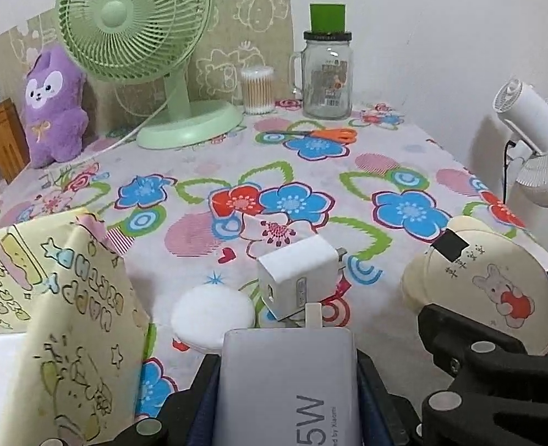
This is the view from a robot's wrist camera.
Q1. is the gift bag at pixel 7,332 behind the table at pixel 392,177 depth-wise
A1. no

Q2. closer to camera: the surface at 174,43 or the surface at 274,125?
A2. surface at 174,43

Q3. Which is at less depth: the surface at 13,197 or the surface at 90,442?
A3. surface at 90,442

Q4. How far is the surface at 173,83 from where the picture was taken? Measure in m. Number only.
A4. 0.469

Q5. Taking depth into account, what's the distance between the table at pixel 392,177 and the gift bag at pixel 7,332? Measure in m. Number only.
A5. 0.394

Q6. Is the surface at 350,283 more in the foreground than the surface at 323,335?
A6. no

